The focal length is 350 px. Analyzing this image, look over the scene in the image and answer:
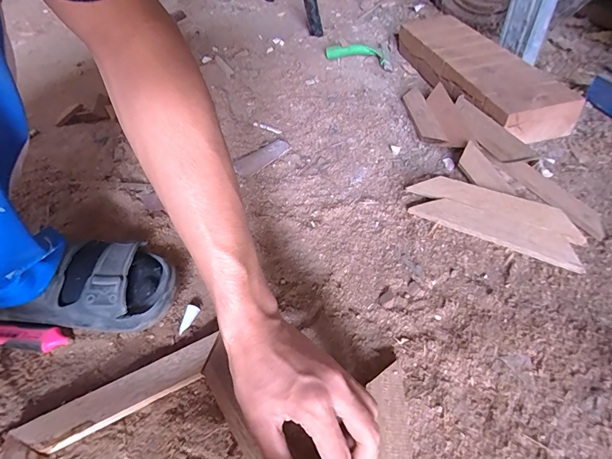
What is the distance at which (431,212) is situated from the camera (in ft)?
1.566

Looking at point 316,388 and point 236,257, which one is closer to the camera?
point 316,388

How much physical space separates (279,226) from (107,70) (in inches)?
11.73

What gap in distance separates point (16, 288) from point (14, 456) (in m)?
0.155

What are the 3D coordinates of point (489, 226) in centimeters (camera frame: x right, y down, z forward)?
(22.9, -0.4, 44.4)

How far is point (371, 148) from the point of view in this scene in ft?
2.037

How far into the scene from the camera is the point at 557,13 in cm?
80.0

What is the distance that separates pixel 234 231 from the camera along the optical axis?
0.928ft

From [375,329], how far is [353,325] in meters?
0.024

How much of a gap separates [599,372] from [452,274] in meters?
0.155

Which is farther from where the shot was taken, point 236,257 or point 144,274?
point 144,274

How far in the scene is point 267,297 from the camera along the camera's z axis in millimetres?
302

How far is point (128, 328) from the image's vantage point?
388 mm

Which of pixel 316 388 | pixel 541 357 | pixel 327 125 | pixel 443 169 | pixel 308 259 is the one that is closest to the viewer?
pixel 316 388

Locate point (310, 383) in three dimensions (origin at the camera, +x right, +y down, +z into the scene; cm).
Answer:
(0.3, 11.1, 25.5)

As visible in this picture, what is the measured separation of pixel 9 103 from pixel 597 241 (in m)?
0.590

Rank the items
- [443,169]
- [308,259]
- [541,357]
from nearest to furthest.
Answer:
1. [541,357]
2. [308,259]
3. [443,169]

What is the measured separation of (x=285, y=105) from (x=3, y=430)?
2.154 ft

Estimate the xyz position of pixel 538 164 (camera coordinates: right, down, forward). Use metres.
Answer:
(0.345, -0.096, 0.527)

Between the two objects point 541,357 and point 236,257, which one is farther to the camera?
point 541,357

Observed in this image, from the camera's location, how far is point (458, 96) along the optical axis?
0.659m

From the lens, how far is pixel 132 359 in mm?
389

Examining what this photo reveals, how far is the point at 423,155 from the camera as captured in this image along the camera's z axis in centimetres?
59.0
